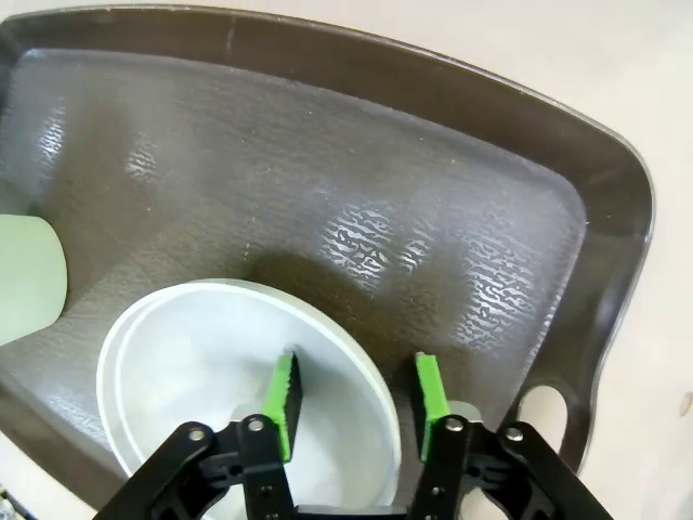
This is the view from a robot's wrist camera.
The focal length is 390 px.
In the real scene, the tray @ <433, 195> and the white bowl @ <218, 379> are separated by 11.7 cm, point to point.
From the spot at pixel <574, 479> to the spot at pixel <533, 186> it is 11.0 cm.
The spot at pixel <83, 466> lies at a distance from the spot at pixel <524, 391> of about 27.2 cm.
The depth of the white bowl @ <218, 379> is 15.8 cm.
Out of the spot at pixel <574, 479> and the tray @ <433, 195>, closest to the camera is the spot at pixel <574, 479>.
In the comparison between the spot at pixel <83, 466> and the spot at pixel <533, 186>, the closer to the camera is the spot at pixel <533, 186>.
